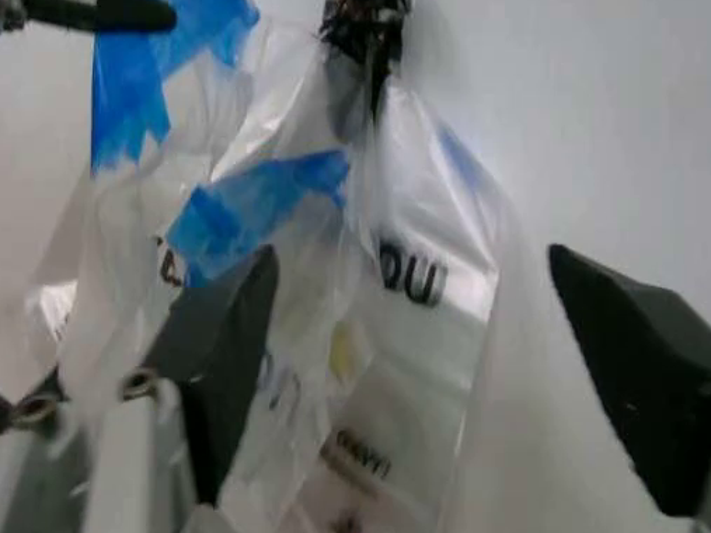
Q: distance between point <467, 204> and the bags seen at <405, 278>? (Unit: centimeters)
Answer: Looks like 7.1 cm.
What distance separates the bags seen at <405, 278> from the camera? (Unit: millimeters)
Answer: About 392 mm.
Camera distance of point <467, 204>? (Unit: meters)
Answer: Roughly 0.387 m from the viewpoint.
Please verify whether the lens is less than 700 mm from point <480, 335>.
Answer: Yes.
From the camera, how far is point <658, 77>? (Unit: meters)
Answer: 0.344 m or so.
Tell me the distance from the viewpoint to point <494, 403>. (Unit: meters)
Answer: Approximately 0.432 m.
